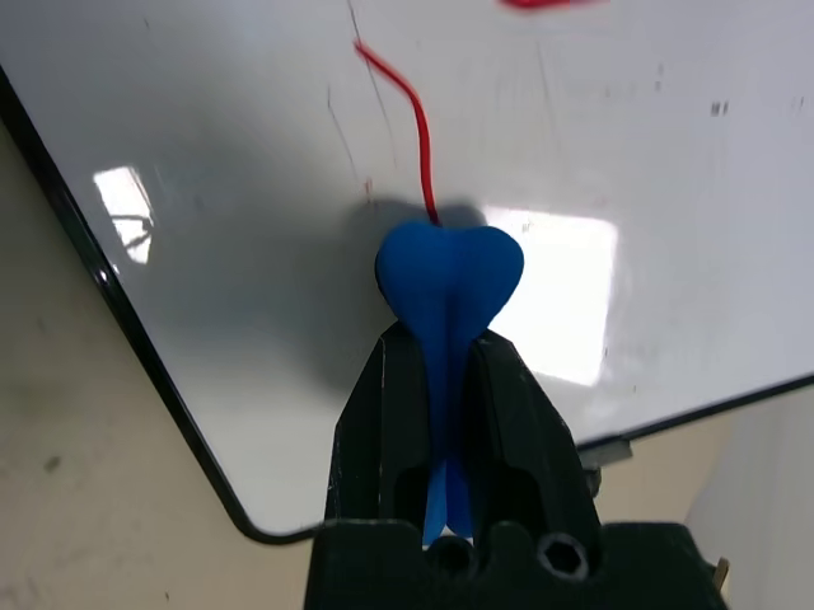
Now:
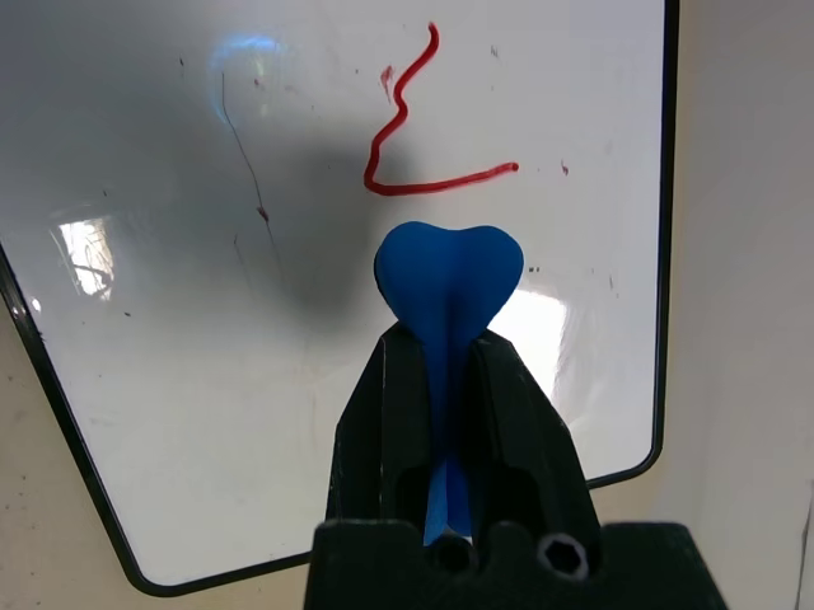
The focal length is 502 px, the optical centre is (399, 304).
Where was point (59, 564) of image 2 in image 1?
[129, 532]
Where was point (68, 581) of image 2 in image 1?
[142, 549]
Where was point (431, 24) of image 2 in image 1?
out of view
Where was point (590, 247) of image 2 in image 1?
[774, 81]
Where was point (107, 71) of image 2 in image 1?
out of view
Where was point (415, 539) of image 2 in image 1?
on the gripper
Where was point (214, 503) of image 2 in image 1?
[299, 452]
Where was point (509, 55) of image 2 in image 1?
out of view
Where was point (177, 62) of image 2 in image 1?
out of view
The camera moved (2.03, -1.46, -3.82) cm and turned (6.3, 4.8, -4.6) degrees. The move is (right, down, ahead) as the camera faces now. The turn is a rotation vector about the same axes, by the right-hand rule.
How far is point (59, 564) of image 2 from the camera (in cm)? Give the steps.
Same point in image 1: (129, 532)
Lens distortion: small
With the camera's turn undone = (129, 532) rotated by (-6.3, -4.8, 4.6) degrees = (32, 590)
Disparity in x = 32 − 59 = -27 px
Pixels from centre = 32 − 399 = -367 px
Depth = (focal length × move right − pixels from centre × move ahead) / disparity = (502 × 2.03 − (-367) × (-3.82)) / (-27) = (1019.06 − 1401.94) / (-27) = -382.88 / (-27) = 14.2 cm
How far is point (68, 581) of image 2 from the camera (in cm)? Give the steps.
Same point in image 1: (142, 549)
Lens distortion: small
With the camera's turn undone = (142, 549) rotated by (-6.3, -4.8, 4.6) degrees = (44, 610)
Disparity in y = 610 − 581 = 29 px
Pixels from centre = 610 − 304 = 306 px
Depth = (focal length × move down − pixels from centre × move ahead) / disparity = (502 × (-1.46) − 306 × (-3.82)) / 29 = (-732.92 − (-1168.92)) / 29 = 436 / 29 = 15.0 cm
